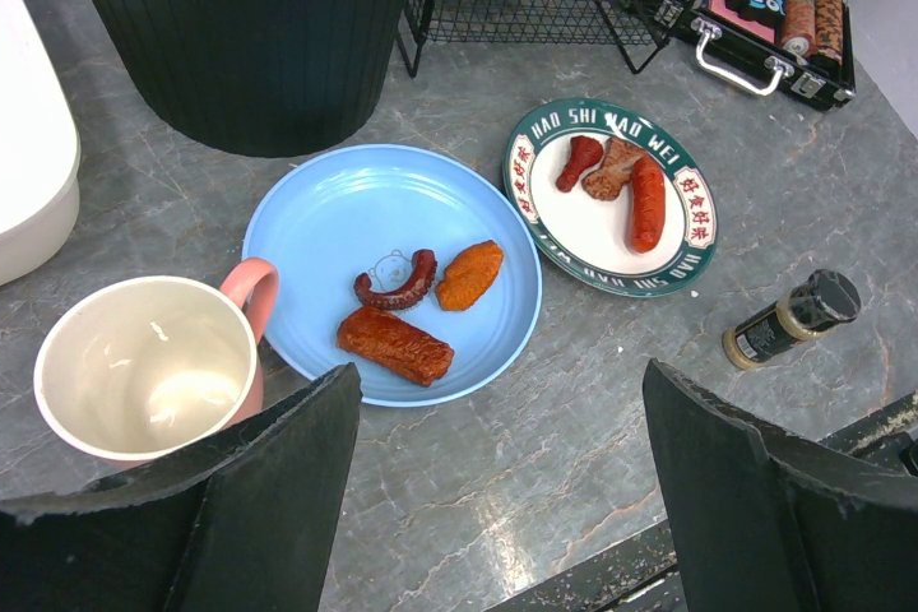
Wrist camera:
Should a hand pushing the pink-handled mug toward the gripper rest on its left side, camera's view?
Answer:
yes
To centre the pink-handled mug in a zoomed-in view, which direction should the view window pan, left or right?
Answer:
left
